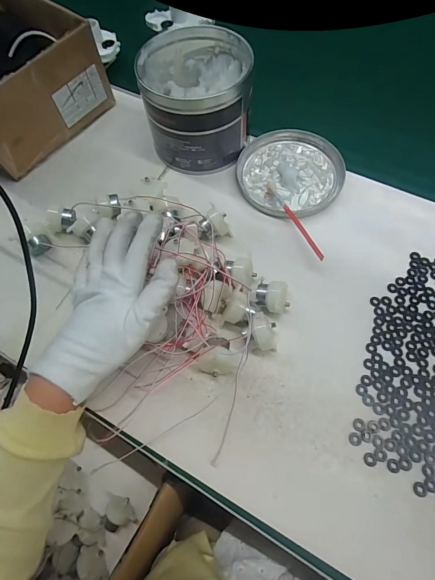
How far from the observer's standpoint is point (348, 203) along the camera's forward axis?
380 mm

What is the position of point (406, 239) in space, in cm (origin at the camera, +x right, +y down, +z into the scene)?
(21.1, -5.7, 35.8)

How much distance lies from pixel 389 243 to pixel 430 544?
27.3 centimetres

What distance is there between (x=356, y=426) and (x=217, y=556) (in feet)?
0.689

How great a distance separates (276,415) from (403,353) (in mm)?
137

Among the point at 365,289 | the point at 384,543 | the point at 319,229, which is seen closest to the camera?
the point at 384,543

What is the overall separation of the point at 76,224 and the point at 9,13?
0.358 meters

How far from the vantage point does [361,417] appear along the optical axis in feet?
0.948

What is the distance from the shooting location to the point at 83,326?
0.268 m

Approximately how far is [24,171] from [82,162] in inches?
2.87

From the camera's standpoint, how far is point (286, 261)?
0.358 meters

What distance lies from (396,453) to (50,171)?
1.669 ft

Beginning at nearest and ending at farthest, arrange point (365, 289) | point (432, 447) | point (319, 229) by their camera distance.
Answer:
point (432, 447)
point (365, 289)
point (319, 229)

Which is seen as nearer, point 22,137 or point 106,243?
point 106,243

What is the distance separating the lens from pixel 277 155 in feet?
1.366

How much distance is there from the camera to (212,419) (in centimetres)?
29.6

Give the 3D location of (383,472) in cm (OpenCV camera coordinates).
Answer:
(14.0, 15.3, 27.0)

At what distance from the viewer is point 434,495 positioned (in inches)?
10.24

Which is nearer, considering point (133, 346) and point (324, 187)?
point (133, 346)

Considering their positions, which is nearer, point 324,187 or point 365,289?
point 365,289

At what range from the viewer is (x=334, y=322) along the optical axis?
1.075ft

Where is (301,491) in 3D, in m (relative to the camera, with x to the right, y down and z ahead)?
(0.070, 0.168, 0.267)

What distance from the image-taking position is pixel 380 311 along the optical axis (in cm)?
32.7
